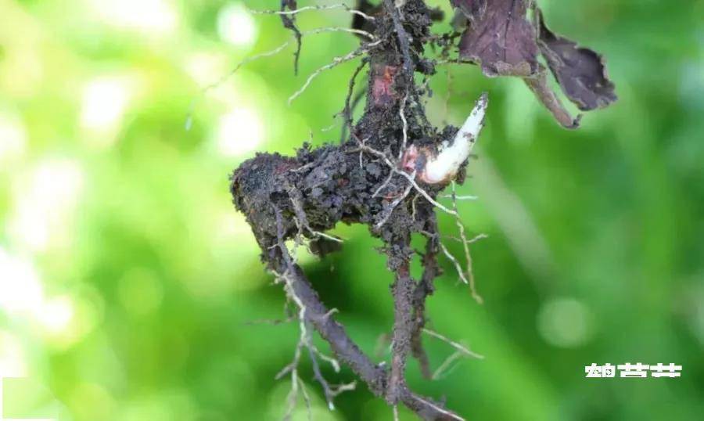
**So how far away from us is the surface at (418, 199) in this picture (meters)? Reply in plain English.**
In this image, the depth of the surface at (418, 199) is roughly 0.247 m.

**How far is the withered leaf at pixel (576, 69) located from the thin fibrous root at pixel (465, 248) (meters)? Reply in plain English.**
Straight-line distance, the withered leaf at pixel (576, 69) to the thin fibrous root at pixel (465, 248): 0.050 m.

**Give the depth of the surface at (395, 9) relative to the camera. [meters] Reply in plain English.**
Seen from the camera, the surface at (395, 9) lies at a depth of 0.240 m.

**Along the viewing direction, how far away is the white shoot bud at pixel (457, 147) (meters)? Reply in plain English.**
The range from the camera to the white shoot bud at pixel (457, 147) is 0.238 m.

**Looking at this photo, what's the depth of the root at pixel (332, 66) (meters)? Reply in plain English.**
The camera is separated from the root at pixel (332, 66) by 0.250 m.

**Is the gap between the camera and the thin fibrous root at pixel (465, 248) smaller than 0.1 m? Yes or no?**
no

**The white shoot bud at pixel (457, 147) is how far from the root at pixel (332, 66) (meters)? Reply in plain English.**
Between the root at pixel (332, 66) and the white shoot bud at pixel (457, 147), the distance is 0.036 m.

